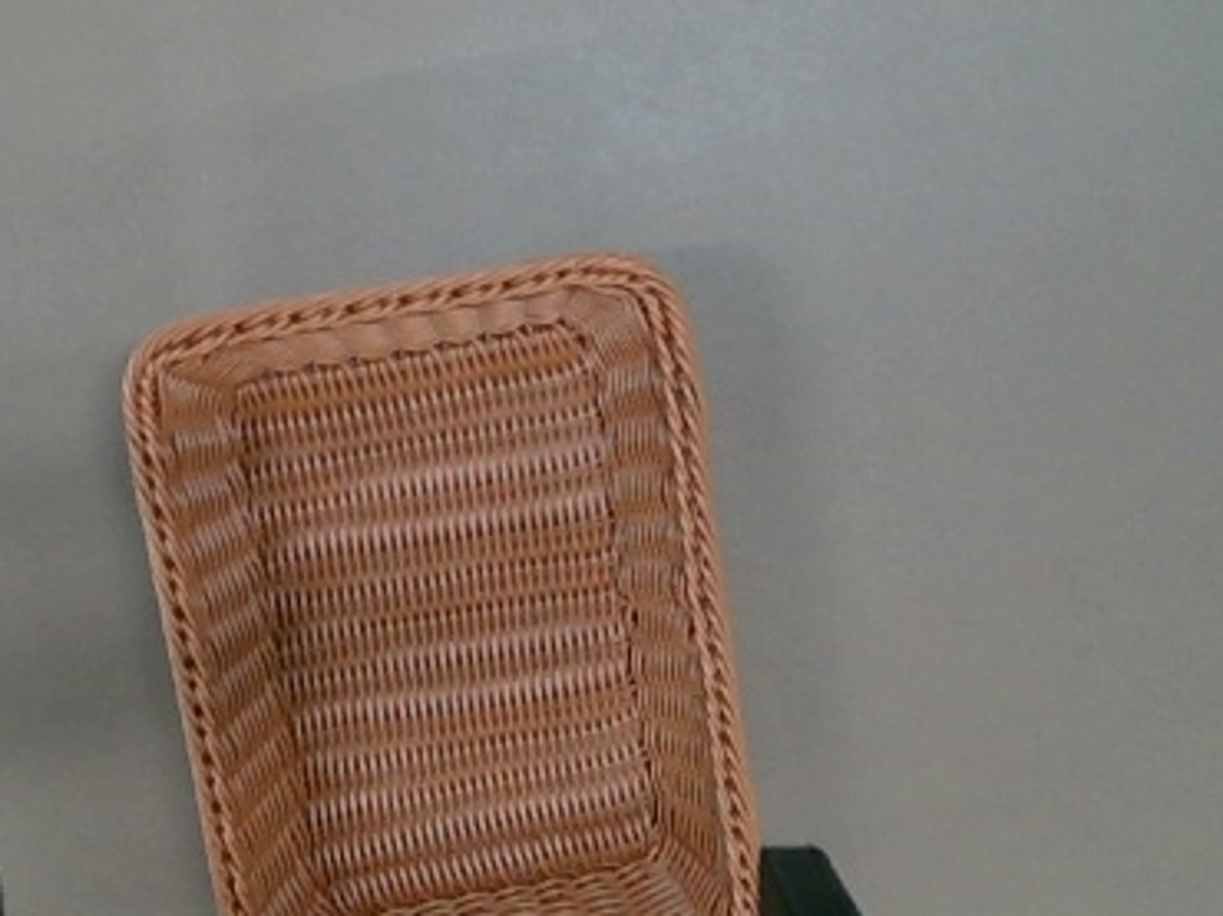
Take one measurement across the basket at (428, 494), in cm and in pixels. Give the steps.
Physical span ≈ 23.8 cm
Edges: (180, 696), (722, 609)
Span in pixels = √((722 - 180)² + (696 - 609)²) = 549 px
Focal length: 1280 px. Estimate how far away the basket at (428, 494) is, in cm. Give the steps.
Distance from the camera = focal length × physical span / span in pixels = 1280 × 23.8 / 549 = 55.5 cm
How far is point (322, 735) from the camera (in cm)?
61.8
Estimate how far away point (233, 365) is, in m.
0.571
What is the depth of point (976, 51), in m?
0.578
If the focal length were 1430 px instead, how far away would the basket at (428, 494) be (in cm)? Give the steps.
Distance from the camera = focal length × physical span / span in pixels = 1430 × 23.8 / 549 = 62.0 cm
